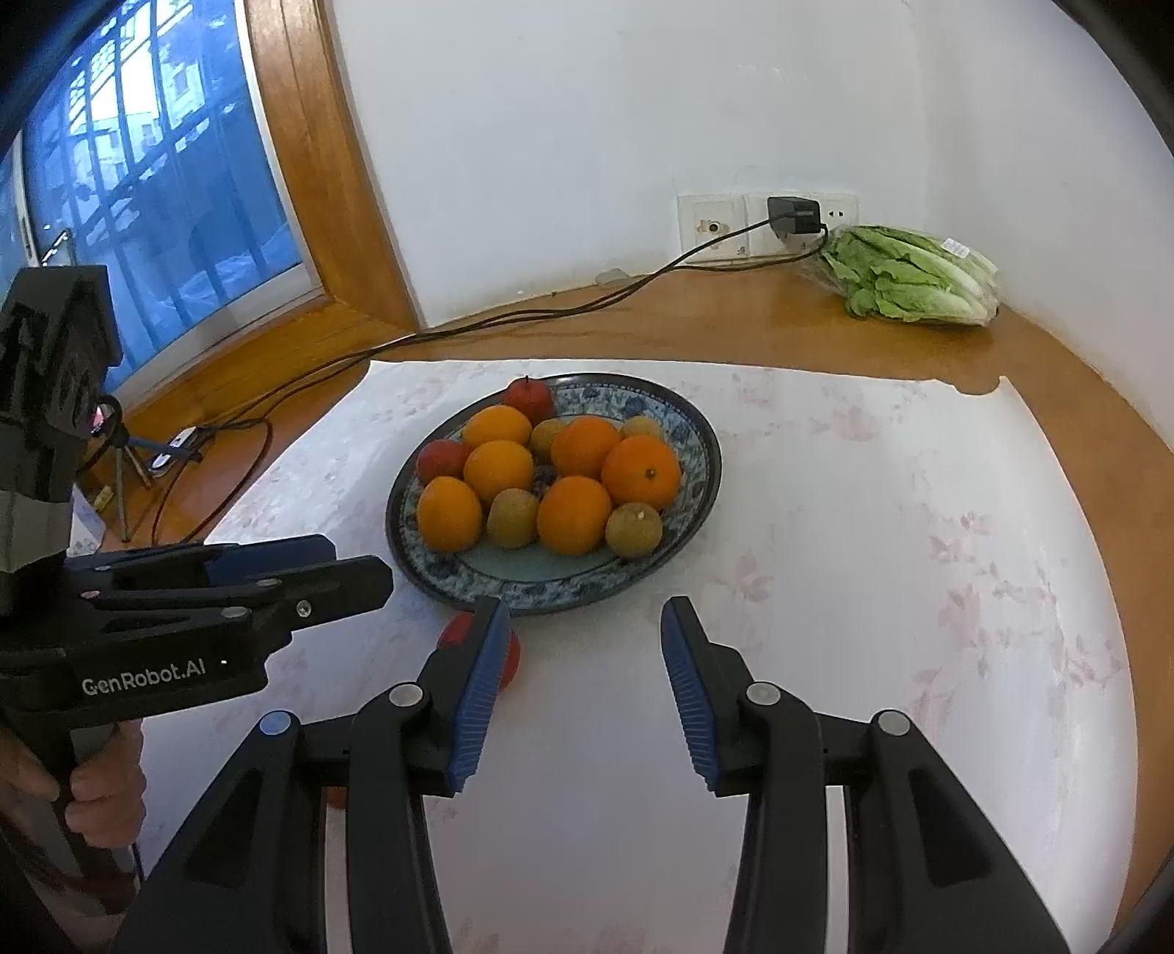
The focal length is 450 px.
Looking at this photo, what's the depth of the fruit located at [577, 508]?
Looking through the camera, the fruit located at [577, 508] is about 18.7 centimetres away.

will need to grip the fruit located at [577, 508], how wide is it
The fruit located at [577, 508] is roughly 2.9 centimetres across.

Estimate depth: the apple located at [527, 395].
Along the camera's viewing axis, the apple located at [527, 395] is 25.6 centimetres out.

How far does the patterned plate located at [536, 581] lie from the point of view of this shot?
The patterned plate located at [536, 581] has a depth from the camera of 19.4 centimetres.

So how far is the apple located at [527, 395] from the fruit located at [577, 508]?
Going straight from the apple located at [527, 395] to the fruit located at [577, 508] covers 9.8 centimetres.

